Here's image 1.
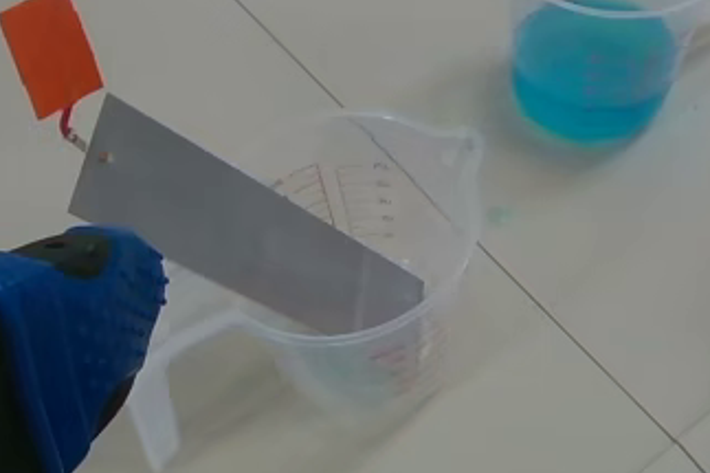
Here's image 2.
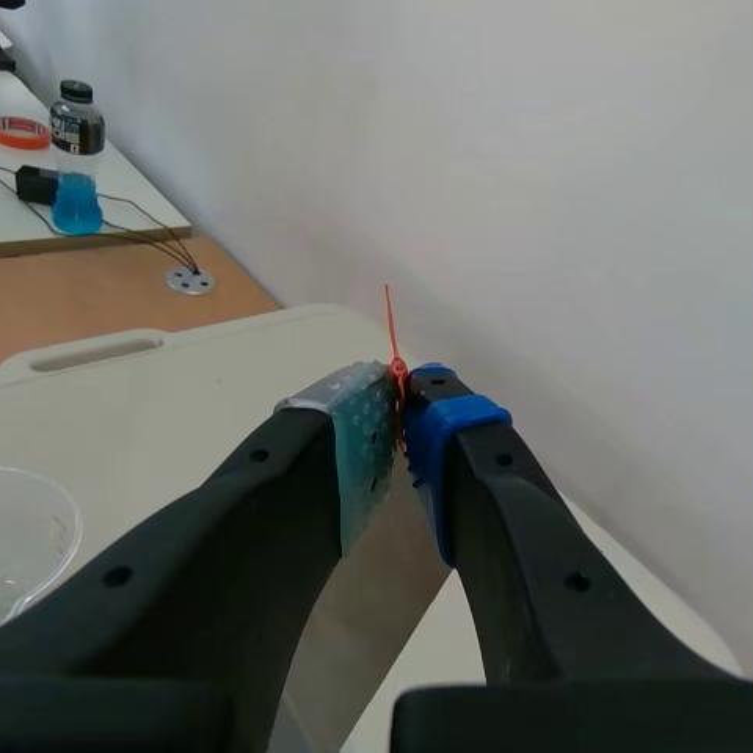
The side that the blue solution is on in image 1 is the right.
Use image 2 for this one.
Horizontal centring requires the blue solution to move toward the right.
